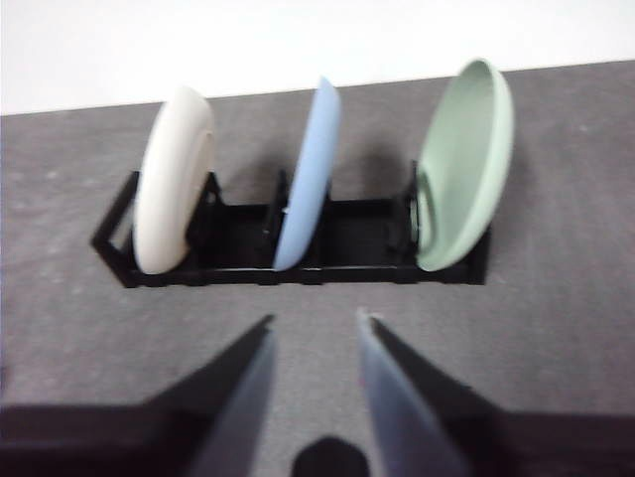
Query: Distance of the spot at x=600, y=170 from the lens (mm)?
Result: 535 millimetres
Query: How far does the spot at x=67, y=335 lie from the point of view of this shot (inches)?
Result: 19.0 inches
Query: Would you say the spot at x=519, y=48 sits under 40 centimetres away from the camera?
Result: No
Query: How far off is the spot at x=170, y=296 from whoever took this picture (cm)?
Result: 49.8 centimetres
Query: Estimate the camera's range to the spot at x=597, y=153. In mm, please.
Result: 555 millimetres
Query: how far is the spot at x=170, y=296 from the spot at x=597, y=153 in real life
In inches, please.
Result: 21.2 inches
